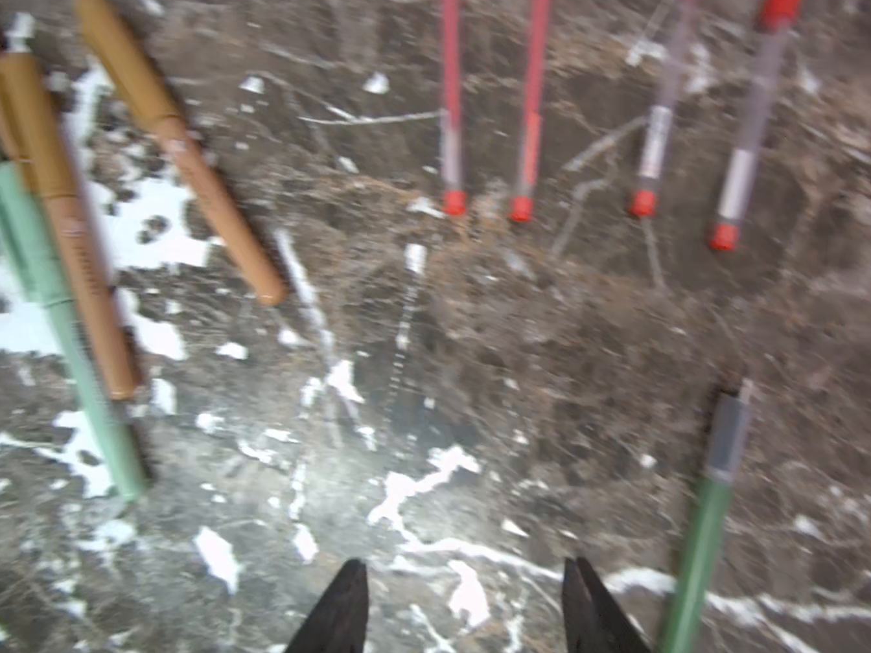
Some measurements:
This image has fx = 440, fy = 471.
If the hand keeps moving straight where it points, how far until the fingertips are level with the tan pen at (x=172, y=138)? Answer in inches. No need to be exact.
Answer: 5 inches
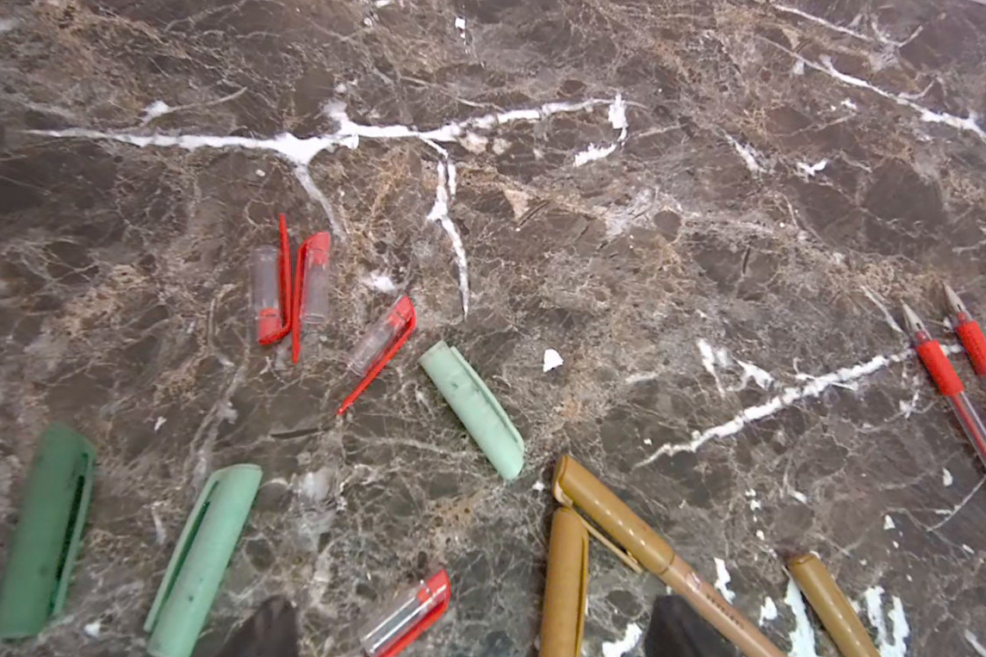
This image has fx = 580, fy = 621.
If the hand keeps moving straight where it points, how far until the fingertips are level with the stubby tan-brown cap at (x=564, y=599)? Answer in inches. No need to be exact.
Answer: 3 inches
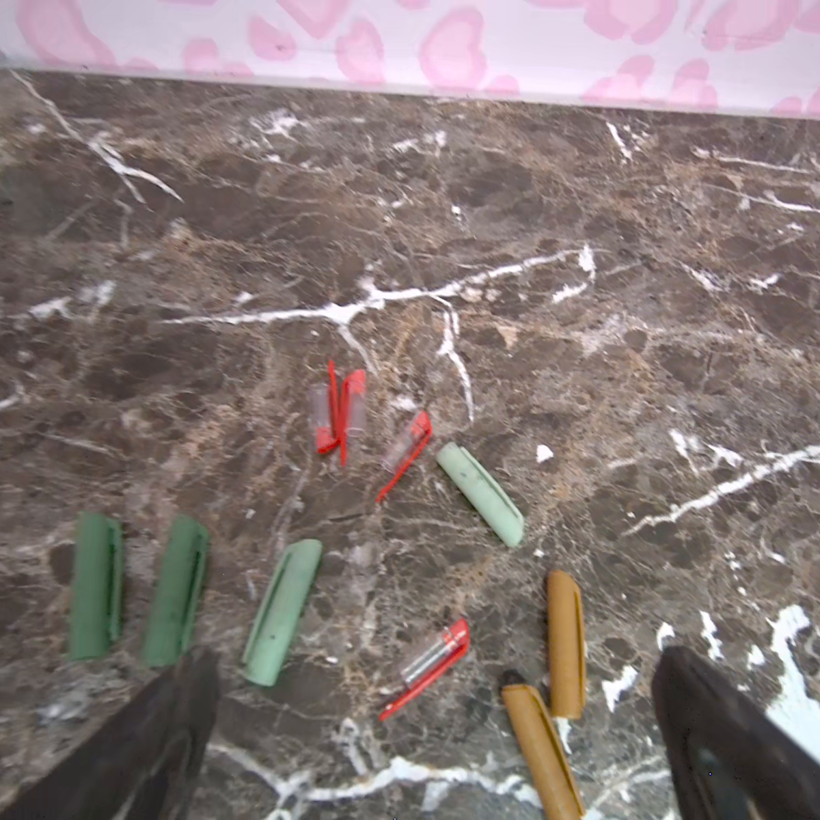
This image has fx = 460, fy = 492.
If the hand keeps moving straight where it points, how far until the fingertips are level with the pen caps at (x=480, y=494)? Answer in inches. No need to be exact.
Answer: 5 inches
